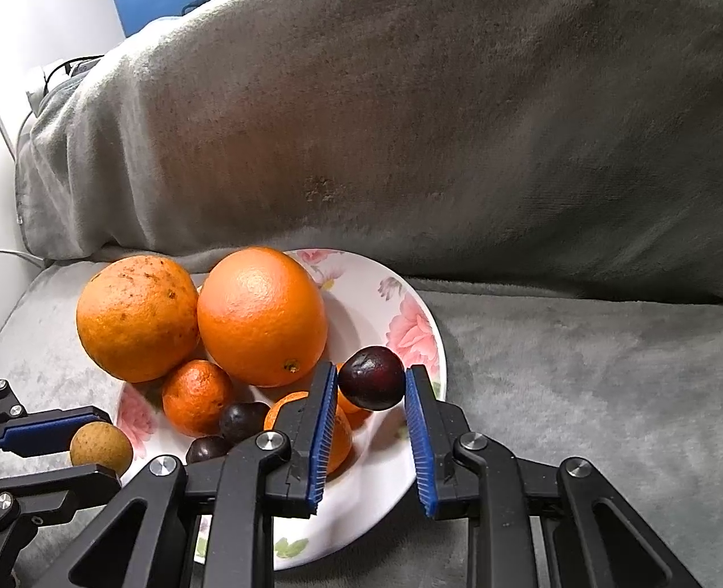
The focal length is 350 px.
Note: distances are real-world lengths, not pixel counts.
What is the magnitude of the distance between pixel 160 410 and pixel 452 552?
0.16 meters

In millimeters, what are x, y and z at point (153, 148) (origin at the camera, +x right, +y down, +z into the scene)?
(-139, -96, 190)

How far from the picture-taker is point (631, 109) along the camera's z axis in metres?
0.10

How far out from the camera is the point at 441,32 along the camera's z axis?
4.37 inches

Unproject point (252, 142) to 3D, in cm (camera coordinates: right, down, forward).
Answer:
(-6.2, -8.5, 17.9)

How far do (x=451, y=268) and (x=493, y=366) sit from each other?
0.216 ft

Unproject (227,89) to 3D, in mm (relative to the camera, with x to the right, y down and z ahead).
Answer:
(-72, -108, 155)

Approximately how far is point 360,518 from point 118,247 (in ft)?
1.27

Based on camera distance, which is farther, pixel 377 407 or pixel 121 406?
pixel 121 406

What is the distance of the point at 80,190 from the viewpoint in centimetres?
25.0

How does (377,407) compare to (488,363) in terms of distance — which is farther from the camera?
(488,363)

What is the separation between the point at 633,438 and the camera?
0.11m

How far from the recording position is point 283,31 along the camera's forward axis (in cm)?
12.7

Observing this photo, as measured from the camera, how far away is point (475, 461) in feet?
0.23

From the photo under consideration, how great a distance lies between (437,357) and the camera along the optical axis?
138 millimetres

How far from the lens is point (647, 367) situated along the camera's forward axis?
0.428 feet

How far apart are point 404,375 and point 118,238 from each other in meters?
0.36

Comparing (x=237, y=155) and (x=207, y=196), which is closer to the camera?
(x=237, y=155)

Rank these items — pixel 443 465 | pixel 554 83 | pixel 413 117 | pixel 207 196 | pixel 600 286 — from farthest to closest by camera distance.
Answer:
1. pixel 207 196
2. pixel 600 286
3. pixel 413 117
4. pixel 554 83
5. pixel 443 465

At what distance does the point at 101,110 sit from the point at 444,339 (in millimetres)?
298

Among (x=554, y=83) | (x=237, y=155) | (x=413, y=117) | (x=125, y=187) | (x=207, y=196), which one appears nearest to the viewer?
(x=554, y=83)

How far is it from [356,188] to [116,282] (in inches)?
5.38

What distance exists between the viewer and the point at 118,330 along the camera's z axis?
13.1 centimetres
